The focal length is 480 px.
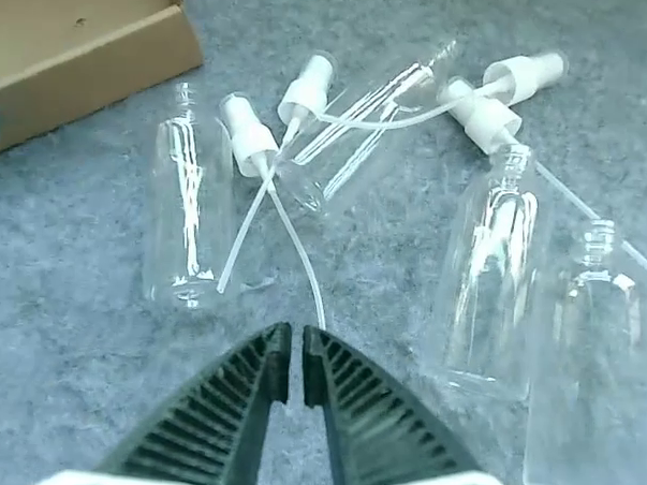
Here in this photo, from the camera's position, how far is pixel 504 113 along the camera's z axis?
23.8 centimetres

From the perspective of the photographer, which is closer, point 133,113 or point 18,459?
point 18,459

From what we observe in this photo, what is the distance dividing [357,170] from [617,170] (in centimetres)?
13.1

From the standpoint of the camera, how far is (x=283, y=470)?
0.20 m

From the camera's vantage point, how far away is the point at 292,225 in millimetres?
246

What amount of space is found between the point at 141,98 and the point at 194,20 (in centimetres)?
6.2

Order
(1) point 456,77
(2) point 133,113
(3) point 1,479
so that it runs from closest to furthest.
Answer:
1. (3) point 1,479
2. (1) point 456,77
3. (2) point 133,113

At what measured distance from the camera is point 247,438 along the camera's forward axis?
0.305ft

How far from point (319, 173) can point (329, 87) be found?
5.4 centimetres

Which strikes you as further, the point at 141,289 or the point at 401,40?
the point at 401,40

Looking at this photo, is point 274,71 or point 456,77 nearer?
point 456,77

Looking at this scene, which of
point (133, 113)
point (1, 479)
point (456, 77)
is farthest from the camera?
point (133, 113)

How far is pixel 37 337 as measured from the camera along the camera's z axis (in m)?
0.24

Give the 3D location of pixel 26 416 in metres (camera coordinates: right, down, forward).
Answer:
(-0.136, 0.080, 0.222)

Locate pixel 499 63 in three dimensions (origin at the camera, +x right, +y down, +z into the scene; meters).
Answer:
(0.089, -0.090, 0.245)

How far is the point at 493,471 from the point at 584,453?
1.51 inches

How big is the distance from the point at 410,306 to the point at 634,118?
0.16m

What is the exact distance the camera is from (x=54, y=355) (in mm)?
231

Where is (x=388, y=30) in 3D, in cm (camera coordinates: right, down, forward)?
(3.9, -12.6, 28.9)

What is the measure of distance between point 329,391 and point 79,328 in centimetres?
17.8

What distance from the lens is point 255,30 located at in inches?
11.67

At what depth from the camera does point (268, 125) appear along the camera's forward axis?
0.27 m

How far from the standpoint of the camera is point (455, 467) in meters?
0.08
